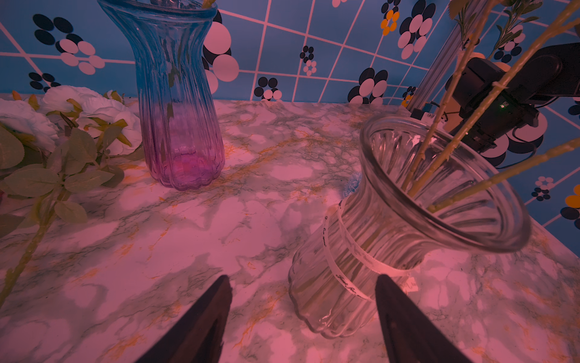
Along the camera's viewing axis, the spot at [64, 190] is twenty-three centimetres out.
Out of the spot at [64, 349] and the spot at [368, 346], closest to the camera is the spot at [64, 349].
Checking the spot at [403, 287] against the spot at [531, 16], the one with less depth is the spot at [403, 287].
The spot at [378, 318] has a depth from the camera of twenty-six centimetres.
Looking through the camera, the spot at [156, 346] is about six centimetres away.
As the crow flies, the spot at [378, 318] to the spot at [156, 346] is twenty-eight centimetres.
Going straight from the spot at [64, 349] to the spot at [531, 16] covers ninety-nine centimetres.
